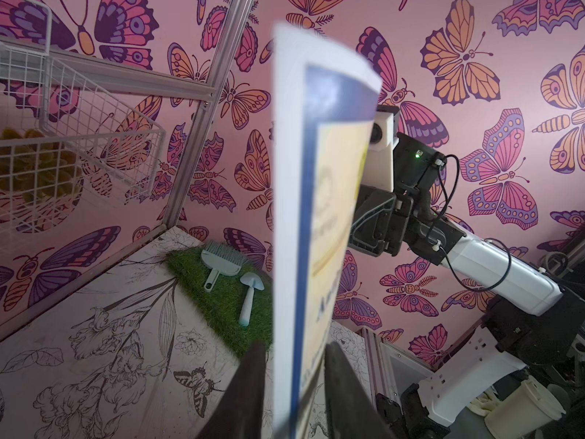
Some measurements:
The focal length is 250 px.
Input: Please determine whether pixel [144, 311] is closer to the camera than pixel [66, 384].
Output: nope
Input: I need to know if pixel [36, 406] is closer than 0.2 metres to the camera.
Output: nope
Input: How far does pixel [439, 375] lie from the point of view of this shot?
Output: About 0.494 metres from the camera.
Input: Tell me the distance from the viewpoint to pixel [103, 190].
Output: Roughly 0.488 metres from the viewpoint.
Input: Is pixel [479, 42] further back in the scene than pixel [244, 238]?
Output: nope
